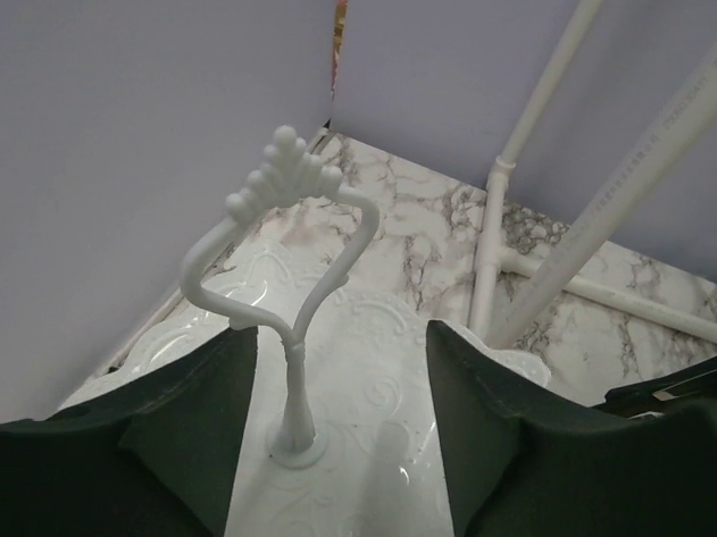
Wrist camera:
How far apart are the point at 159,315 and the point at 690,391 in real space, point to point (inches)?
18.8 in.
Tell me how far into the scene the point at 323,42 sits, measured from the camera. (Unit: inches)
26.2 in.
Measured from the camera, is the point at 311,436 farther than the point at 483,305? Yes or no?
No.
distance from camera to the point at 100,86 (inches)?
12.6 in.
